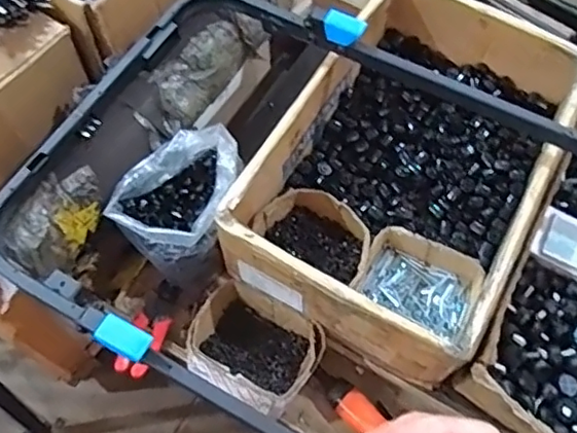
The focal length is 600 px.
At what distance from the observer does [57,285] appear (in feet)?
2.23

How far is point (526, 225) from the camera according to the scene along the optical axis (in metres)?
0.75

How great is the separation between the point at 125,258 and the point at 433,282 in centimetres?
46.7

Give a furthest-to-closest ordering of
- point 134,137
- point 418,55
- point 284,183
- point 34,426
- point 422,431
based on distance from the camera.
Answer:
point 34,426, point 418,55, point 284,183, point 134,137, point 422,431

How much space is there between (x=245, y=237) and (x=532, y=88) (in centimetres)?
57.9

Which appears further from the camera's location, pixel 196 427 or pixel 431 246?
pixel 196 427

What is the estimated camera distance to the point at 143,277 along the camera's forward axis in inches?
37.06

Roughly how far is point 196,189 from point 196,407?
796mm

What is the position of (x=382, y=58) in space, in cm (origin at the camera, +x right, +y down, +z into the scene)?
(13.2, -22.4, 82.7)

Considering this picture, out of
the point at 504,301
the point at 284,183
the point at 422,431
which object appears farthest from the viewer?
the point at 284,183

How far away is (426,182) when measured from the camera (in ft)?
3.06

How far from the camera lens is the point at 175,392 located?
1477mm

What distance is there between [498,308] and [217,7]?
22.15 inches

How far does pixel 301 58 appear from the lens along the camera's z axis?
1090 millimetres

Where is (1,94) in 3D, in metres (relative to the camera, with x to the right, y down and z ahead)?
(-0.365, -0.157, 0.775)

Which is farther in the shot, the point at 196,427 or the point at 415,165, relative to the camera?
the point at 196,427

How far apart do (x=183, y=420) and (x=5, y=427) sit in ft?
1.30

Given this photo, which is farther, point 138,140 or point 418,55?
point 418,55

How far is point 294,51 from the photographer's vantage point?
1159 millimetres

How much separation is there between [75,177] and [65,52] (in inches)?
7.39

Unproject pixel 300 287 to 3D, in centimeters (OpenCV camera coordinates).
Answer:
(1.6, 8.6, 74.1)

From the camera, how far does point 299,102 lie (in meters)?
0.82

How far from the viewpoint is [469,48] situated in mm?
972
